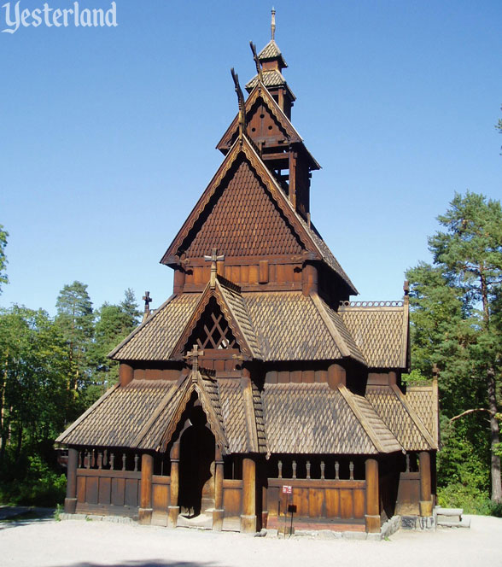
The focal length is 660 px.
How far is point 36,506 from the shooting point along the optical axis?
29234mm

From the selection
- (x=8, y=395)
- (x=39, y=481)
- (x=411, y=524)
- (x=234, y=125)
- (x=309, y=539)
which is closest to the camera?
(x=309, y=539)

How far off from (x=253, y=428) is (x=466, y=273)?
27.0 metres

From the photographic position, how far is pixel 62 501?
29.9m

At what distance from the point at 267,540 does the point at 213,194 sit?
511 inches

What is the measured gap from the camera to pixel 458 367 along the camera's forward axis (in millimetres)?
40469

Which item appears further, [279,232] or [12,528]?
[279,232]

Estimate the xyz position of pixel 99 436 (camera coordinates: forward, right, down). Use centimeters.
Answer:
(2231, -510, 516)

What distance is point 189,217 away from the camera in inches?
1019

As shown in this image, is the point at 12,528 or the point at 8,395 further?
the point at 8,395

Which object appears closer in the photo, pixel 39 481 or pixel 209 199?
pixel 209 199

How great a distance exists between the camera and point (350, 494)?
20.1m

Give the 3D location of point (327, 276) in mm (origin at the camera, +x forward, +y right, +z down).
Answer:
(26406, 3042, -289)

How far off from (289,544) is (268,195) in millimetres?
12739

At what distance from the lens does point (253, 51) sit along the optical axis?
27.2m

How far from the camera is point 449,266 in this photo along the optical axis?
147 feet

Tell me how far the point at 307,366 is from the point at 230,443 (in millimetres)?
3969

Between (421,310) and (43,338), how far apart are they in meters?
29.0

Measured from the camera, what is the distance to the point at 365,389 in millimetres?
24828

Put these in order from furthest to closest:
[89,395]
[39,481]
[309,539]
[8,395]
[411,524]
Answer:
1. [89,395]
2. [8,395]
3. [39,481]
4. [411,524]
5. [309,539]

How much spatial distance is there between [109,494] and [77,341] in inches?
2344

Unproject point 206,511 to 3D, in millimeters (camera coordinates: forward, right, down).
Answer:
(22219, -1501, 7650)

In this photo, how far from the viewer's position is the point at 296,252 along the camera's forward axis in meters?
24.7
